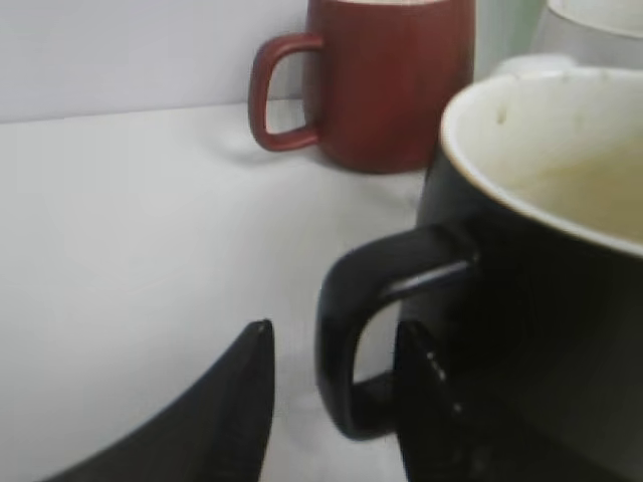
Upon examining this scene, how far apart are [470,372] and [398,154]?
0.492 ft

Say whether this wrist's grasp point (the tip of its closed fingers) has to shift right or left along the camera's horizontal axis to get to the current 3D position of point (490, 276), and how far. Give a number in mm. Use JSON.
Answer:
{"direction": "right", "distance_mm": 30}

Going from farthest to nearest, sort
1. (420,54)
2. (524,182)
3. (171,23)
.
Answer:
(171,23)
(420,54)
(524,182)

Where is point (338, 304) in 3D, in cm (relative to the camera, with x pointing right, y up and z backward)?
(0.3, -1.5, -9.4)

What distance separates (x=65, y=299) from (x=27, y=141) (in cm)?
15.2

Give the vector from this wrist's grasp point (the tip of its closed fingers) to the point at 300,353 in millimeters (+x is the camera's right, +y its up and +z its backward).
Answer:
(-9, -7, -42)

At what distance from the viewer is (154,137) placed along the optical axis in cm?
29.4

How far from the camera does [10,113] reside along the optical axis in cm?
31.8

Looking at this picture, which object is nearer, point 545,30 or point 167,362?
point 167,362

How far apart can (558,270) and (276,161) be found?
0.651 feet

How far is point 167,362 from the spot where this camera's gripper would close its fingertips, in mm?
68

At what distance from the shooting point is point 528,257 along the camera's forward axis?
0.287 feet

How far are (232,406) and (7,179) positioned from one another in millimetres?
239

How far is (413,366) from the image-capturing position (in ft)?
0.321

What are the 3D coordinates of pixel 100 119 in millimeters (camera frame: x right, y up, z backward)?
(-139, 66, -314)

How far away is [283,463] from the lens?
0.436 feet

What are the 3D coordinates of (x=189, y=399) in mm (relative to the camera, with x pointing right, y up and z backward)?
(-22, -29, -82)

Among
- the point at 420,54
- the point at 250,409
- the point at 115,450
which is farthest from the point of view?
the point at 420,54

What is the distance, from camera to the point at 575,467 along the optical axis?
0.211 feet

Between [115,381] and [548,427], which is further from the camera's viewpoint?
[115,381]

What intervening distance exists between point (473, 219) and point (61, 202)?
0.693 feet

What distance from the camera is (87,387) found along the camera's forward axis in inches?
6.09

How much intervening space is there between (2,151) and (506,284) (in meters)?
0.292

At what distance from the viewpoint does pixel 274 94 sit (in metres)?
0.335

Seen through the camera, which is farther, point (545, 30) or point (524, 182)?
point (545, 30)

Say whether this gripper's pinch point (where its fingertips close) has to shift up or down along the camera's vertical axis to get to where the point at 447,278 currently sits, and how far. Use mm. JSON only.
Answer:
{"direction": "up", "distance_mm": 25}

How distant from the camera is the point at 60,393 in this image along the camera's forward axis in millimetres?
153
